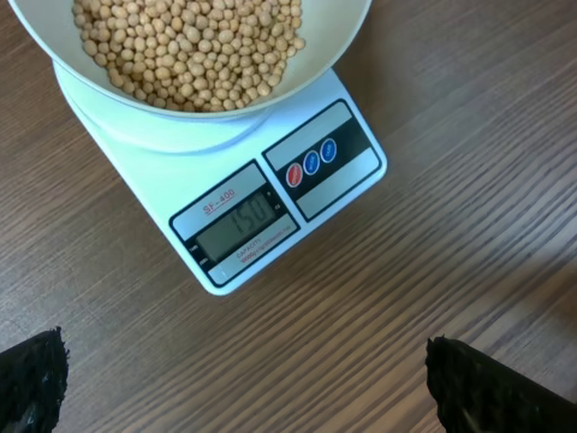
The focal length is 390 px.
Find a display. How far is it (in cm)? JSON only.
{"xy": [247, 220], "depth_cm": 25.3}
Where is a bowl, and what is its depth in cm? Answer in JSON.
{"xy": [332, 17], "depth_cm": 21.0}
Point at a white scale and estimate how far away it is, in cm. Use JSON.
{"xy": [249, 179], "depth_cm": 25.0}
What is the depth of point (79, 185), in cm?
25.5
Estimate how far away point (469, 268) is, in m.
0.293
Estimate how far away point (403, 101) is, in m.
0.289
